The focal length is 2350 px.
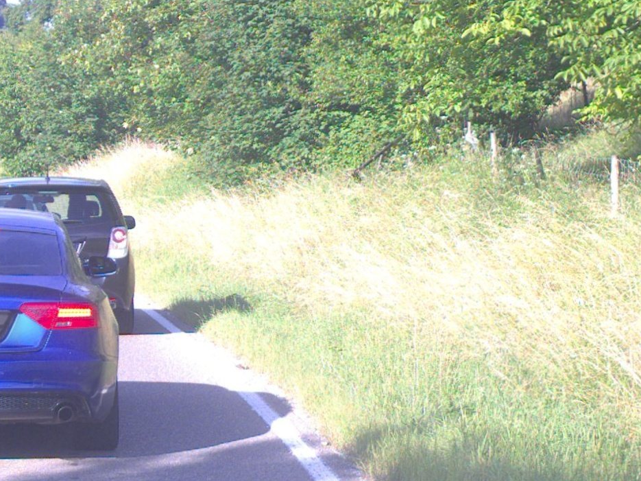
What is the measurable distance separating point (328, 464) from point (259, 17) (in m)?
38.3

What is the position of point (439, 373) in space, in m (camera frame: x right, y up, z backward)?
(0.88, -0.98, -17.52)

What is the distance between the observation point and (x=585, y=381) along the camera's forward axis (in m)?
15.3

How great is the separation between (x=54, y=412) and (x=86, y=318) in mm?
530

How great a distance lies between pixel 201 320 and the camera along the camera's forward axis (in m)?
26.7

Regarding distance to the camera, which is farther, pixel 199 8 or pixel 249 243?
pixel 199 8

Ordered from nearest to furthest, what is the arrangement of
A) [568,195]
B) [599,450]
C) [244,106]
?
[599,450] → [568,195] → [244,106]

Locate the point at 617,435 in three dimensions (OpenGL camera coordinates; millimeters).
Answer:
(1565, -1019, -12516)

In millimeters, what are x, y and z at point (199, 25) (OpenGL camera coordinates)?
(-2899, 5114, -56306)

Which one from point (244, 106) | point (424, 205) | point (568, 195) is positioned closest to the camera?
point (568, 195)

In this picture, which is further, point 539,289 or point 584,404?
point 539,289

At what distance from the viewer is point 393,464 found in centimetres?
1245

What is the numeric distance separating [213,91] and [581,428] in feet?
135

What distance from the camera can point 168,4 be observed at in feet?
191

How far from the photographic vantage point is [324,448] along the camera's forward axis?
45.4 feet

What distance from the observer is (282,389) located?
59.1 ft

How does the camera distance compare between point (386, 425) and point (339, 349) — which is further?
point (339, 349)

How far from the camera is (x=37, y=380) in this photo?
12.2 meters

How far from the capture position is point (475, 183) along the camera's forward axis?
33.9m

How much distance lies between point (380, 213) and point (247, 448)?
22.8 m

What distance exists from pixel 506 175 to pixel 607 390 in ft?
58.1

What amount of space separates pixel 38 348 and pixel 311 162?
38178 mm

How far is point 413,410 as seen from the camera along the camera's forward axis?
15.0 m
